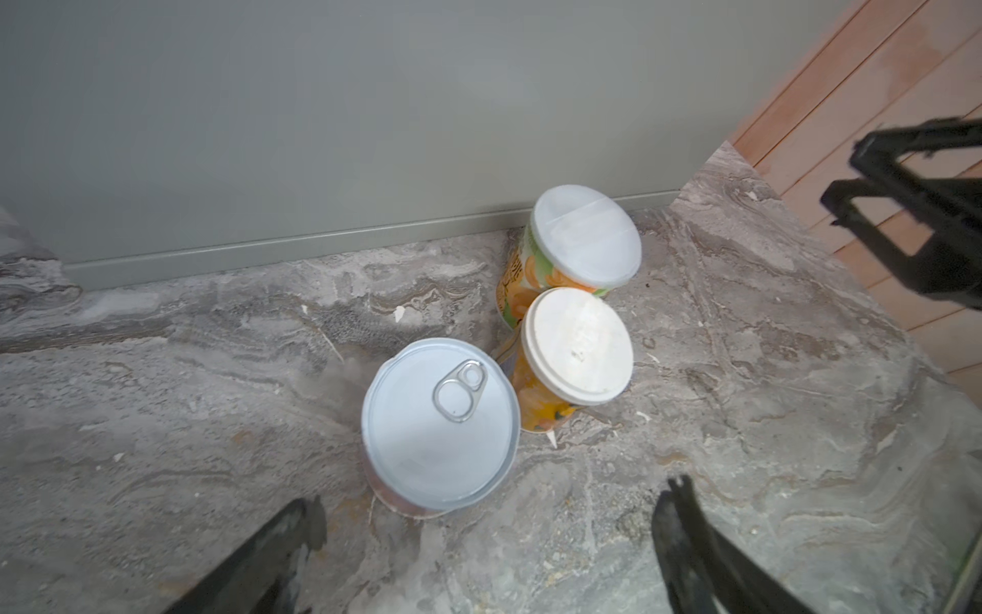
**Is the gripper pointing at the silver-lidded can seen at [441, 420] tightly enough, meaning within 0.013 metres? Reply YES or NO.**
NO

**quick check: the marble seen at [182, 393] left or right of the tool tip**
left

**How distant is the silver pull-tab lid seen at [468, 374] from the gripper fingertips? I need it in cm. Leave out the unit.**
8.7

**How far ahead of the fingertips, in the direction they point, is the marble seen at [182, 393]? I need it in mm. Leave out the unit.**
93

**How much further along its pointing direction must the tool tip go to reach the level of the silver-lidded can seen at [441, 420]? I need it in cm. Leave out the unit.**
6.4

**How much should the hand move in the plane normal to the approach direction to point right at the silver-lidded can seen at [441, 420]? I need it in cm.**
1.7 to the left / 2.7 down

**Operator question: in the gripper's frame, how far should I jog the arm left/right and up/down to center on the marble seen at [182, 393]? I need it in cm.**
16.3 to the left / 3.3 down

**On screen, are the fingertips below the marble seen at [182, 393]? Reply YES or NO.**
YES

